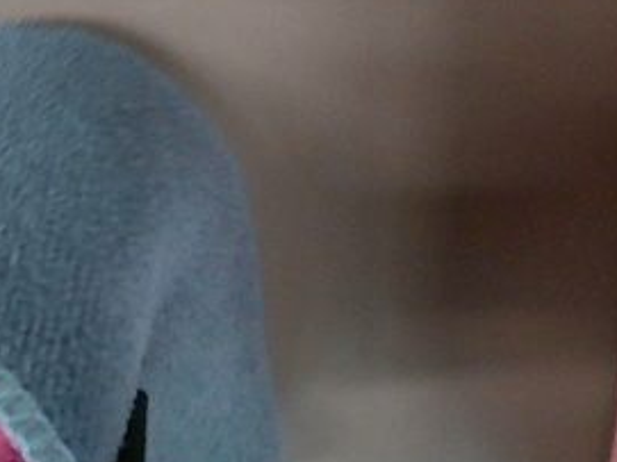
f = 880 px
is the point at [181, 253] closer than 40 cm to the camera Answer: yes
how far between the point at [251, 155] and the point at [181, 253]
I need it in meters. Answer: 0.053
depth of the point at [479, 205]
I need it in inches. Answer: 9.4
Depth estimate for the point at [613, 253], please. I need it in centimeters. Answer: 25.2
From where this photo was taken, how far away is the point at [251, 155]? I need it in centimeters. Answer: 22.1
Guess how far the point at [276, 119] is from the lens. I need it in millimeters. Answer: 217
